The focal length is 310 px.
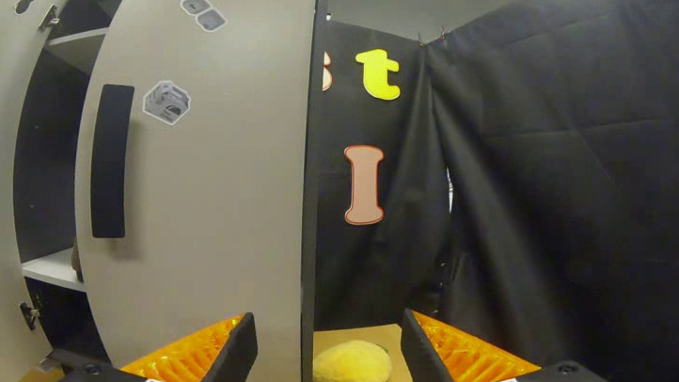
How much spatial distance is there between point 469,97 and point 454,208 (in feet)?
1.600

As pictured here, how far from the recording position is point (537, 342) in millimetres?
639

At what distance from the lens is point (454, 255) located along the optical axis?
1.075 m

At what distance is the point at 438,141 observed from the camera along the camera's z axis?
1.177m

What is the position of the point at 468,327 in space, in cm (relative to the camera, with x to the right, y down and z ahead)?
(48.0, 57.1, 92.7)

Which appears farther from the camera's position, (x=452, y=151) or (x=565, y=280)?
(x=452, y=151)

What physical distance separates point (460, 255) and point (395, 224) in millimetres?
289

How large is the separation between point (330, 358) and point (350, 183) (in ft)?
2.373

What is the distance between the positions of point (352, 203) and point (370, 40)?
84.2 cm

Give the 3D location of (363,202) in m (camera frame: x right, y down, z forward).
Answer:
(0.089, 0.050, 1.109)

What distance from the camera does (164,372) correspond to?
77 millimetres

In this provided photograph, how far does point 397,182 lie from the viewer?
1.157m

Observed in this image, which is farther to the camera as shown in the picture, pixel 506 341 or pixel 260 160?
pixel 506 341

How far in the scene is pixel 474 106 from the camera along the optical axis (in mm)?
986

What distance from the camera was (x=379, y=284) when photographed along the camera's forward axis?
1.117m

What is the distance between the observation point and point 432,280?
3.633ft

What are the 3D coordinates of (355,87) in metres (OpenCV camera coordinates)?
(0.068, -0.476, 1.145)

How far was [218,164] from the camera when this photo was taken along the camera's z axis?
0.271m

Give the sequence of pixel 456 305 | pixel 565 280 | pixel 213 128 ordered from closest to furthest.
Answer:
pixel 213 128 < pixel 565 280 < pixel 456 305

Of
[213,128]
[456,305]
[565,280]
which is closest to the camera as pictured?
[213,128]

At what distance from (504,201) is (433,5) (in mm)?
1153

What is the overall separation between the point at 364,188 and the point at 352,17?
954 millimetres

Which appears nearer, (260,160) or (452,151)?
(260,160)
